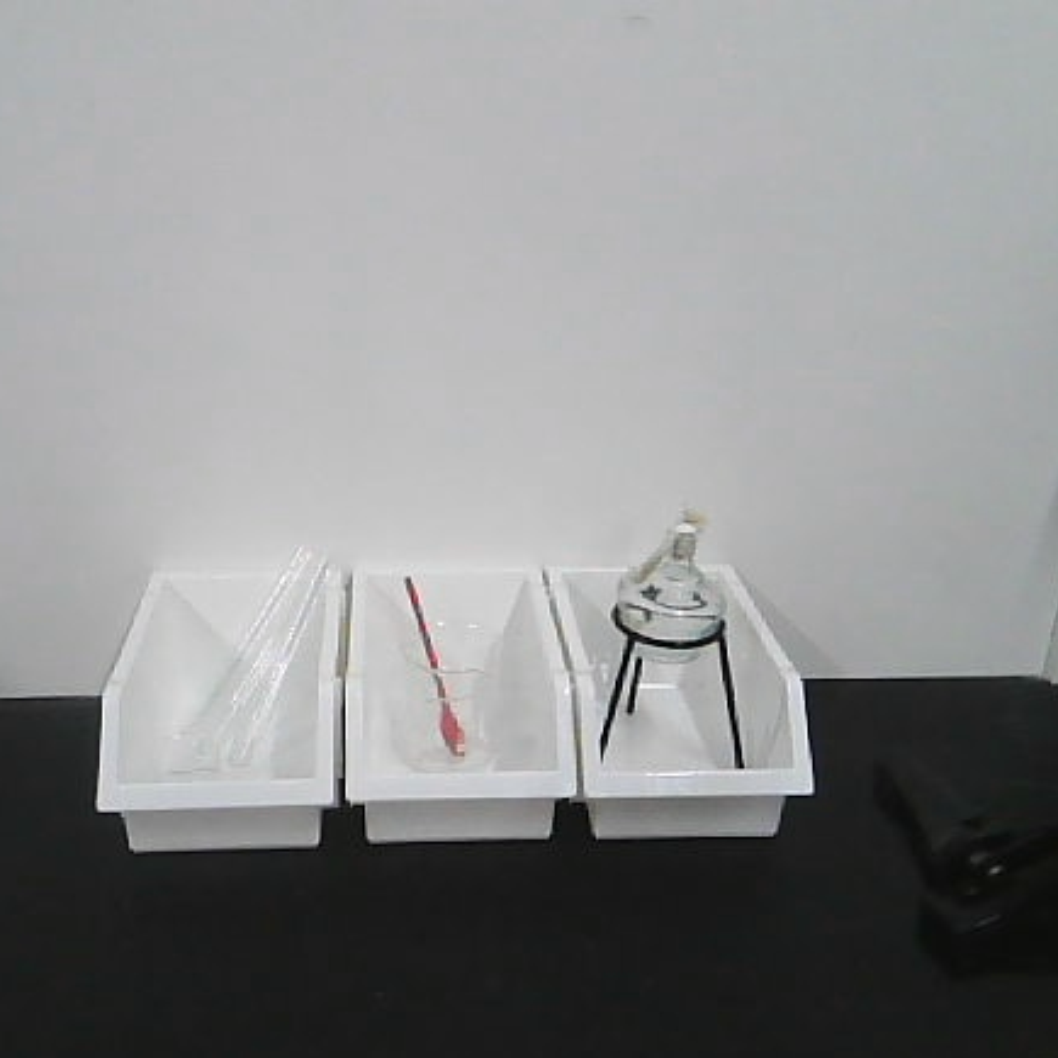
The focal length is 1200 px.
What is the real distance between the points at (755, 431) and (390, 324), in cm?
29.9
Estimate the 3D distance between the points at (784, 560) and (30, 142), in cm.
65.9
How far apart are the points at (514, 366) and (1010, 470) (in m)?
0.419
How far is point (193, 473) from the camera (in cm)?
93.7
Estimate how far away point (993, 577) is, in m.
1.017
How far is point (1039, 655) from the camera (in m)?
1.042
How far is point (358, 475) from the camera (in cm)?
94.5
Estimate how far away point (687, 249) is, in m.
0.886
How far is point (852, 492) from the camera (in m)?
0.973
